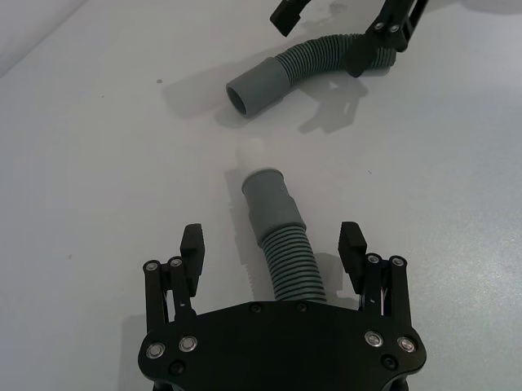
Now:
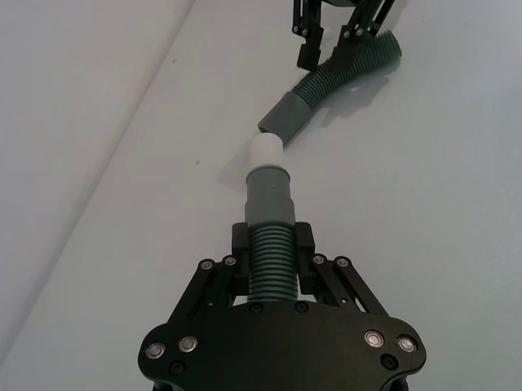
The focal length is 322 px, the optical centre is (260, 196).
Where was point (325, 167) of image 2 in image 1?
[307, 140]
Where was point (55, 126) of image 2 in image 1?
out of view
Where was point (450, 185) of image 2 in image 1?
[421, 202]
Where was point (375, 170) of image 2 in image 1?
[356, 162]
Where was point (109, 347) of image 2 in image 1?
out of view
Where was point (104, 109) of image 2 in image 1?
out of view
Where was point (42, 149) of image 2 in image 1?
out of view
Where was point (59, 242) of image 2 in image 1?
out of view
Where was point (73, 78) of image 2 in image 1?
out of view
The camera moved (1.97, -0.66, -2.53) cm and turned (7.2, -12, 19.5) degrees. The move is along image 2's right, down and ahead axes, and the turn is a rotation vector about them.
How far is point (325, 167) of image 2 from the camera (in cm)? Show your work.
Match in image 1: (307, 140)
Lens distortion: small
Without the rotation = (307, 140) rotated by (-7.2, 12, -19.5) degrees = (361, 154)
Parallax in x = 361 − 325 = 36 px
Pixels from centre = 361 − 260 = 101 px
Depth = (focal length × move right − pixels from centre × move ahead) / parallax = (322 × 1.97 − 101 × (-2.53)) / 36 = (634.34 − (-255.53)) / 36 = 889.87 / 36 = 24.7 cm
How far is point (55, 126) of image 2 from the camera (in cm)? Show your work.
Match in image 1: out of view, so can't triangulate
Depth ≈ 39.1 cm
